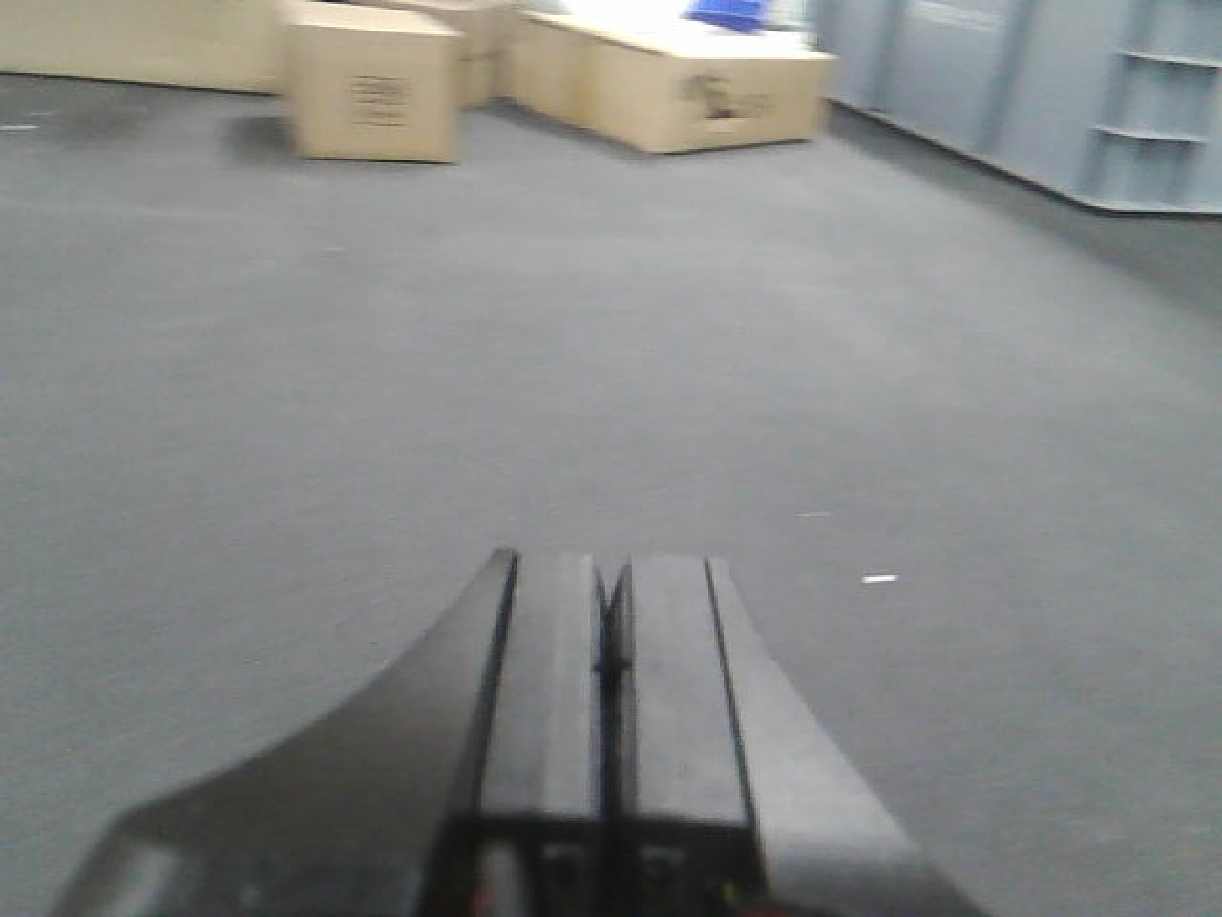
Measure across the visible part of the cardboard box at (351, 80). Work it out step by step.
Physical size ≈ 12.6 cm
Endpoints: (289, 78), (457, 84)
Apparent size = √((457 - 289)² + (84 - 78)²) = 168 px
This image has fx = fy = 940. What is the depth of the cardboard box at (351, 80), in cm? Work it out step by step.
Depth = focal length · physical size / apparent size = 940 · 12.6 / 168 = 70.5 cm
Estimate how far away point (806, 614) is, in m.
0.328
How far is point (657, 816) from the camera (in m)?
0.078
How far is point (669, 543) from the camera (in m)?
0.356
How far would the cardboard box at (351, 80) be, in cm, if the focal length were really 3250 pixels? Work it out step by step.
Depth = focal length · physical size / apparent size = 3250 · 12.6 / 168 = 243.8 cm
